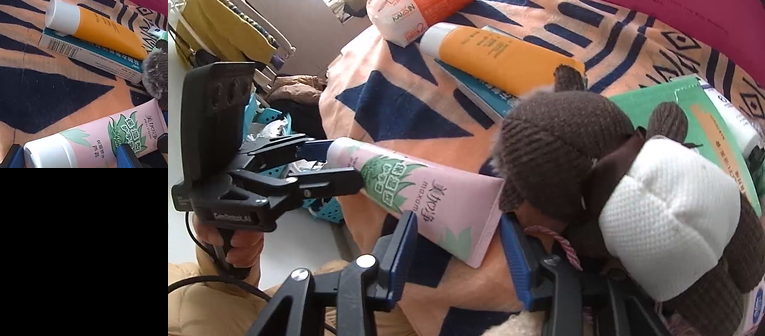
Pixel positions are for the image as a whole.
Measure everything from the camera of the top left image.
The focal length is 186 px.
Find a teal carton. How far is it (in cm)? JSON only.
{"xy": [88, 51], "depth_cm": 17.6}
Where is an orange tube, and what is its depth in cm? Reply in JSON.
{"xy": [106, 29], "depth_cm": 17.0}
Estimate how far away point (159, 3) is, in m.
0.33
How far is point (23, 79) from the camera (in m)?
0.15
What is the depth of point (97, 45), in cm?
18.1
